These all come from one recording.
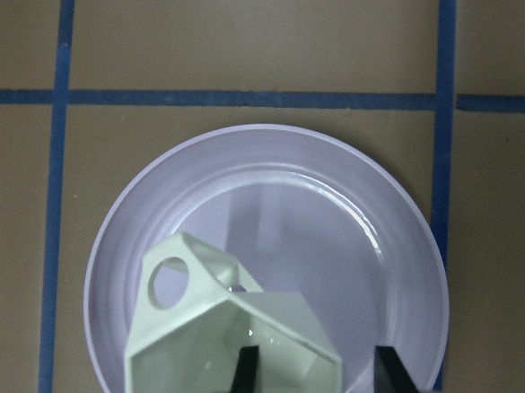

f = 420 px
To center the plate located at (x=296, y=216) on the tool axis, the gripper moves 0.8 cm left and 4.9 cm up.
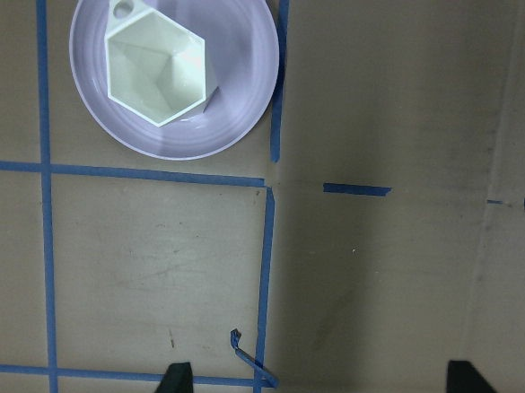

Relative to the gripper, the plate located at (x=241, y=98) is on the left.
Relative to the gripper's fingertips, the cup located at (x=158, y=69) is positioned 14.4 cm left, 17.7 cm up and 27.4 cm forward.
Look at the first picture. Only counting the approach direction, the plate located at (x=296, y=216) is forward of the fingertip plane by 8.7 cm.
